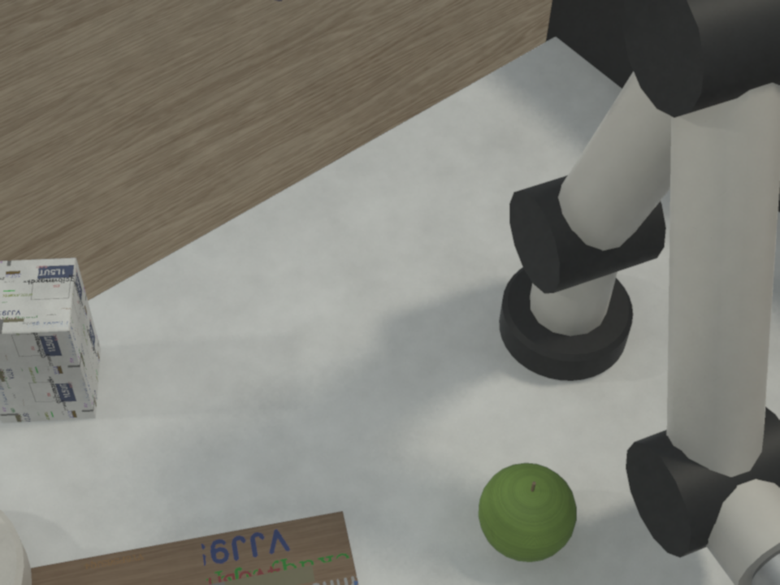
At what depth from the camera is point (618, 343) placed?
1002 millimetres

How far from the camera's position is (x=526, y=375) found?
3.346 ft

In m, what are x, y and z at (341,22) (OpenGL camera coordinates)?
(-0.100, 0.557, -2.664)

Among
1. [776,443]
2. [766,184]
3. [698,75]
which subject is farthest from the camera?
[776,443]

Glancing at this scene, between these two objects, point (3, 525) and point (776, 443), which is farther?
point (3, 525)

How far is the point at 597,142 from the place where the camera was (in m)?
0.82

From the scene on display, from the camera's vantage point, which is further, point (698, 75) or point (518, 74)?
point (518, 74)

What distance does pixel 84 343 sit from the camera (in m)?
0.95

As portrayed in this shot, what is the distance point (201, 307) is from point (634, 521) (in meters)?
0.38

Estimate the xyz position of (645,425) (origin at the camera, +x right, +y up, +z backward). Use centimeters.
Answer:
(19.7, -10.2, -99.5)

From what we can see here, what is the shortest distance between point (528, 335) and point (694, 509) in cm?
23.6

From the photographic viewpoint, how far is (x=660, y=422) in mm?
997

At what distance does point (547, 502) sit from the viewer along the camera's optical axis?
883 mm

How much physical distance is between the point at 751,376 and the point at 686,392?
4.0 cm

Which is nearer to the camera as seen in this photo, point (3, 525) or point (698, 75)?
point (698, 75)

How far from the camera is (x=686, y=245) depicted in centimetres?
74.0

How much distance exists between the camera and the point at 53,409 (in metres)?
0.97

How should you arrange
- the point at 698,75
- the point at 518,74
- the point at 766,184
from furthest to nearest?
1. the point at 518,74
2. the point at 766,184
3. the point at 698,75

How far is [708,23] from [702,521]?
32.4 cm

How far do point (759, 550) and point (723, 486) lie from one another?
4.5 centimetres

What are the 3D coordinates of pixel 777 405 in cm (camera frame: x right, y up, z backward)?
(30.2, -8.8, -100.8)

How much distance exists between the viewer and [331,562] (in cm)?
91.7

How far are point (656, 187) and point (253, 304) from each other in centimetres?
37.8
